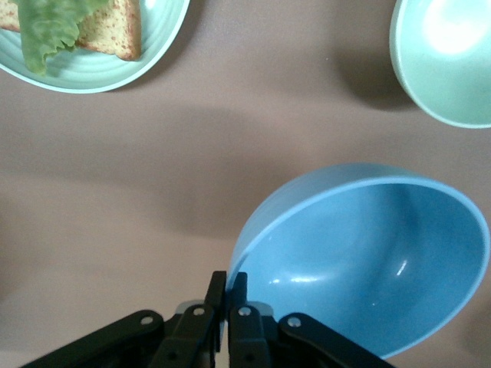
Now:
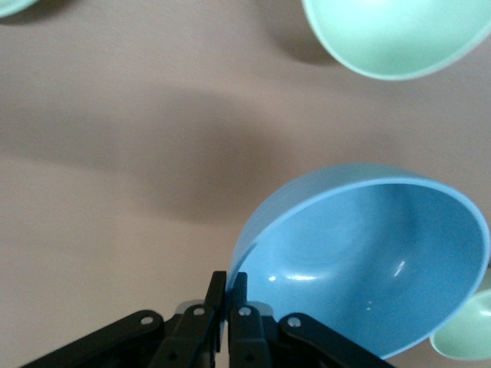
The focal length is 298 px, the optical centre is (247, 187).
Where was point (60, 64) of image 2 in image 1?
[153, 122]
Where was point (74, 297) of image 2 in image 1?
hidden
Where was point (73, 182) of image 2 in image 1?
[154, 226]
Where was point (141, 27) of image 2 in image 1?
[229, 87]
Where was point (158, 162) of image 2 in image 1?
[235, 206]
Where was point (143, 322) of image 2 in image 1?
on the gripper
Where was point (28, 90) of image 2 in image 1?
[123, 146]
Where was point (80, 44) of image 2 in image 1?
[172, 104]
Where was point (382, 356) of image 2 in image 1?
on the gripper
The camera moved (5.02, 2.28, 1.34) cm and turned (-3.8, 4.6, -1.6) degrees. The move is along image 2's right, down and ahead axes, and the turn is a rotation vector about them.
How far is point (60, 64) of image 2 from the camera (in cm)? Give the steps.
In image 1: (153, 122)
Lens distortion: small
With the camera's turn undone = (153, 122) rotated by (3.8, -4.6, 1.6) degrees = (126, 96)
Shift in x = 126 - 60 = 66 px
Pixels from centre = 126 - 247 = -121 px
Depth = (focal length × move right - pixels from centre × move ahead) / shift = (298 × 5.02 - (-121) × 1.34) / 66 = (1495.96 - (-162.14)) / 66 = 1658.1 / 66 = 25.1 cm
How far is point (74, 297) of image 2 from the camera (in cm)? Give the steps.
In image 1: hidden, so can't triangulate
Estimated depth ≈ 38.5 cm
